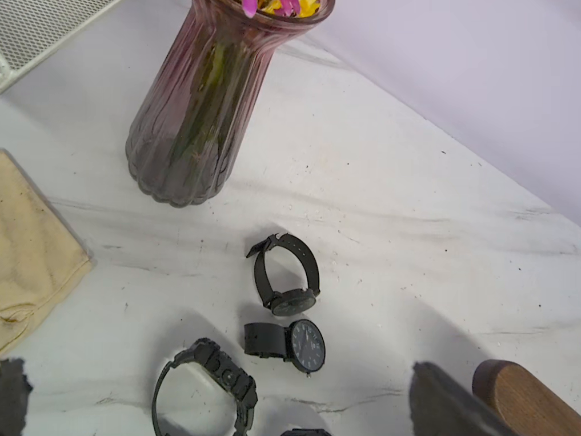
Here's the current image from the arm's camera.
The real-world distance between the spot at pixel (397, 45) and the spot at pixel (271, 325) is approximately 44 cm.
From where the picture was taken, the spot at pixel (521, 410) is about 35 cm away.
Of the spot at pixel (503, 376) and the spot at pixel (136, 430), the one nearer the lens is the spot at pixel (136, 430).
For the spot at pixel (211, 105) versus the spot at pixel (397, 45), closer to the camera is the spot at pixel (211, 105).
